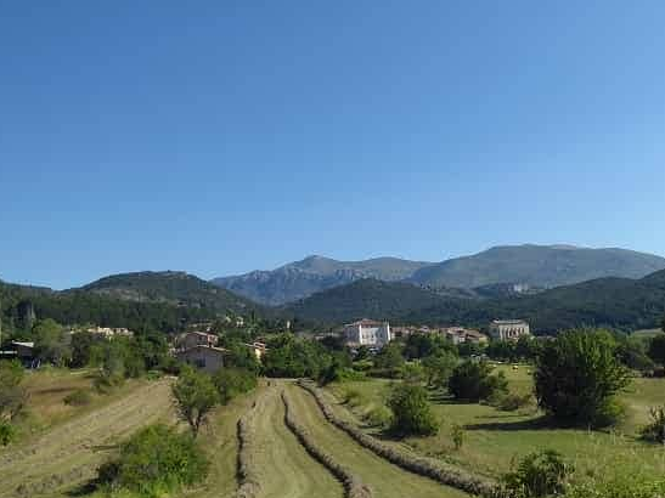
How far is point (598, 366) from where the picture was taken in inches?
1669

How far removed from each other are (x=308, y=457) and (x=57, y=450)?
18260mm

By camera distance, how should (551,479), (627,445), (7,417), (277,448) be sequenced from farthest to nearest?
(7,417), (277,448), (551,479), (627,445)

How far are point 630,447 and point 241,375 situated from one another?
6918 cm

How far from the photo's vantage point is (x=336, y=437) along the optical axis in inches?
1738

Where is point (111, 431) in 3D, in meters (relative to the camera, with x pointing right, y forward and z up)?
(-17.58, 50.71, -14.64)

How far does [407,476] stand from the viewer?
1154 inches

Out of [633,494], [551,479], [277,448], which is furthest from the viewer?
[277,448]

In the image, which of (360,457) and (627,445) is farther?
(360,457)

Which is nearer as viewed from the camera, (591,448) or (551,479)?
(591,448)

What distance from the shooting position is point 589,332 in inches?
1795

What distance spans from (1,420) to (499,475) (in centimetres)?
4044

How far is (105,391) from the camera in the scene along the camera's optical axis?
77.4m

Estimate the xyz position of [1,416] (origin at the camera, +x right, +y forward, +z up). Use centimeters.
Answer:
(-2632, 5136, -1335)

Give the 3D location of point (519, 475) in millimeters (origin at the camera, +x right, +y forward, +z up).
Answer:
(3689, 11741, -4442)

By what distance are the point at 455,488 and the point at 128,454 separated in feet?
53.2

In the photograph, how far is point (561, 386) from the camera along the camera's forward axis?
43667 mm

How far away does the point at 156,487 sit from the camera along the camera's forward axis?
2952cm

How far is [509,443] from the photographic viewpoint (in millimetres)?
35246

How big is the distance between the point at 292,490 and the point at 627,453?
78.8 ft

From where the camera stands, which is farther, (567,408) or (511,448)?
(567,408)

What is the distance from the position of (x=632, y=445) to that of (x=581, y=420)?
124 feet

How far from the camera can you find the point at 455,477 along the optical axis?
87.4ft
